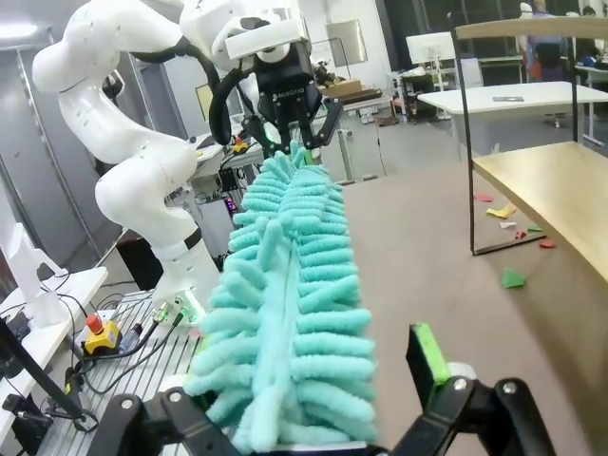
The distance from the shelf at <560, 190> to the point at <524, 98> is 151.8 cm.
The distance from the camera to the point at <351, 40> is 522.3 cm.
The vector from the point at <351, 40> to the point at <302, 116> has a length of 587.8 cm.
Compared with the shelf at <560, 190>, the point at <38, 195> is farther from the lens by 219.7 cm.
